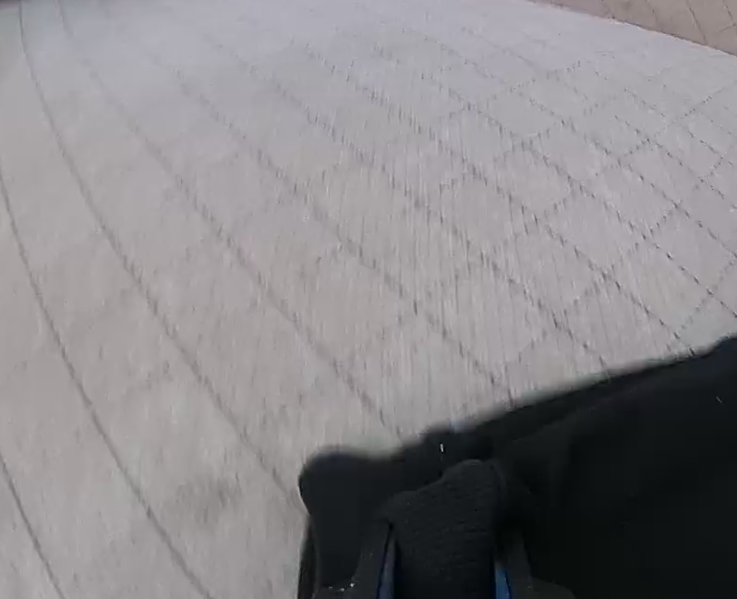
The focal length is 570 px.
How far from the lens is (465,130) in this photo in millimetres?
238

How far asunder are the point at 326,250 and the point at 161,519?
0.098m

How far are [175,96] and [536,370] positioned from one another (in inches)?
8.34

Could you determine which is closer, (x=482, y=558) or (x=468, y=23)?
(x=482, y=558)

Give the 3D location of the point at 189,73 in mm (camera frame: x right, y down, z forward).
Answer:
(-95, -120, 273)

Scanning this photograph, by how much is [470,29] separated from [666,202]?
17.9 centimetres

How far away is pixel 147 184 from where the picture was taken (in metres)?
0.208

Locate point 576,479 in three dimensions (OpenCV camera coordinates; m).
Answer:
(0.053, 0.045, 0.132)

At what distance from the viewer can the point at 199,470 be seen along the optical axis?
5.21 inches

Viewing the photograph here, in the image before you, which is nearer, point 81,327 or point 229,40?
point 81,327

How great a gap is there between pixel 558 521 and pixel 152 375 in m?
0.115

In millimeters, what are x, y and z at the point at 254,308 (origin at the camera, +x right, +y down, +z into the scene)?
(-34, 2, 167)

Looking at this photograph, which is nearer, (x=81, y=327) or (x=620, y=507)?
(x=620, y=507)

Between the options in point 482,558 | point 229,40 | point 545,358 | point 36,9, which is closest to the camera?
point 482,558

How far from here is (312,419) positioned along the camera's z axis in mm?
143

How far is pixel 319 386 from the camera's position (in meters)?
0.150

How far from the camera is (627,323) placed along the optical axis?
0.558 ft

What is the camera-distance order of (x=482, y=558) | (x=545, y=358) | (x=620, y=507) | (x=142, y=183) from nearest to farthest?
1. (x=482, y=558)
2. (x=620, y=507)
3. (x=545, y=358)
4. (x=142, y=183)

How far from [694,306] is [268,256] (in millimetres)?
147

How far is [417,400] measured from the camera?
14.8 cm

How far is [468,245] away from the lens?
189 mm

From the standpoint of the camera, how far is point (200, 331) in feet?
0.529

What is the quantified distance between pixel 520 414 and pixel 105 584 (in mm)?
114
